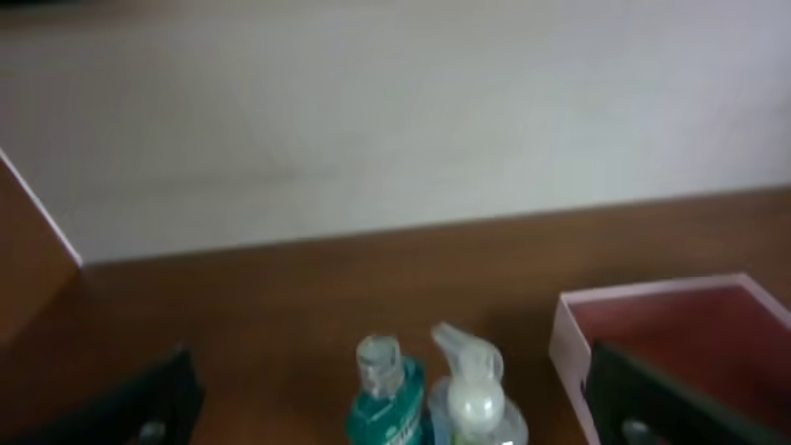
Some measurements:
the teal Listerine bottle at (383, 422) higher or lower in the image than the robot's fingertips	lower
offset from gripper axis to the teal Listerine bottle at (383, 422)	left 9 mm, down 181 mm
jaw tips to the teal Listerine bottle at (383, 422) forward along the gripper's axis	124 mm
